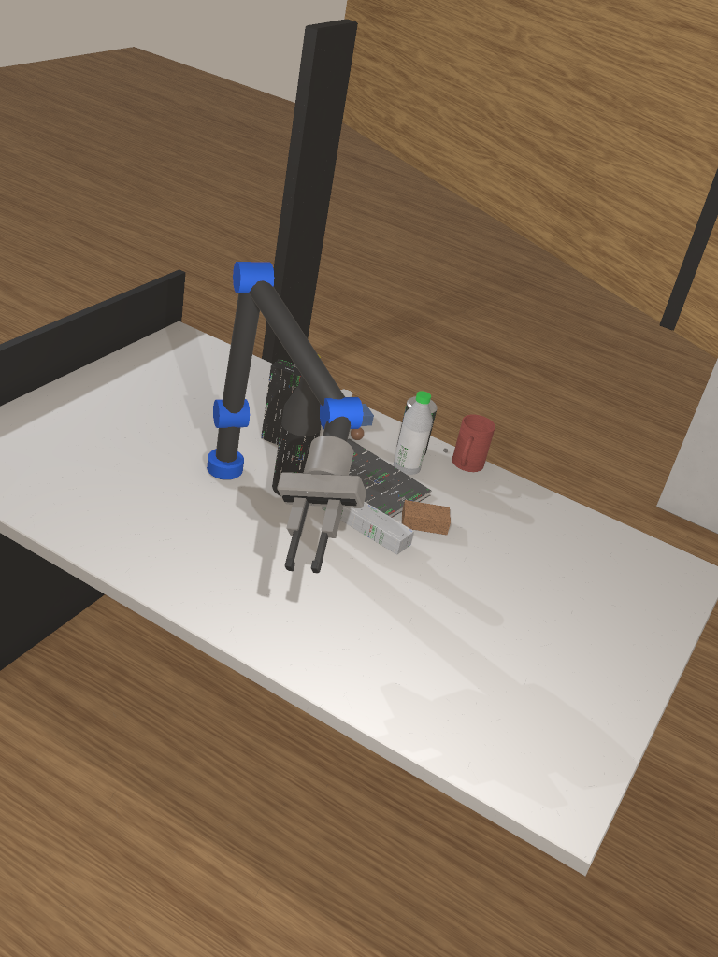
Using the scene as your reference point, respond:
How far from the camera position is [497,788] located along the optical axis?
1.536 meters

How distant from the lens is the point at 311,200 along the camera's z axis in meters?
3.592

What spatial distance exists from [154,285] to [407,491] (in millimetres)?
811

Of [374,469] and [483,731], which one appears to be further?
[374,469]

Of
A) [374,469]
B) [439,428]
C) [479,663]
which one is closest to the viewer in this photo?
[479,663]

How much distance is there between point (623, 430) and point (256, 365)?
2061mm

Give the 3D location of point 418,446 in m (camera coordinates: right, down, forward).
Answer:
(0.123, -0.067, 2.142)

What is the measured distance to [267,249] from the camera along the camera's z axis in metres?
4.918

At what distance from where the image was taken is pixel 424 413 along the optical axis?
2.109 meters

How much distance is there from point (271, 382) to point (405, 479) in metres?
0.340

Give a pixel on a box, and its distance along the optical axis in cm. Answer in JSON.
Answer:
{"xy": [378, 527], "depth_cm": 195.4}

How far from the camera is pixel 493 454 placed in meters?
3.749

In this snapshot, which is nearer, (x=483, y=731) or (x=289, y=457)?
(x=483, y=731)

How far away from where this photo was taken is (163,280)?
244.6cm

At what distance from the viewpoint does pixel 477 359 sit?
4352 mm

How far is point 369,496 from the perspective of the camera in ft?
6.791

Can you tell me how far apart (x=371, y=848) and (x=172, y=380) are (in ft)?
3.728

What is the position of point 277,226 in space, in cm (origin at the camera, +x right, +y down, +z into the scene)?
(-41.0, -126.2, 517.7)
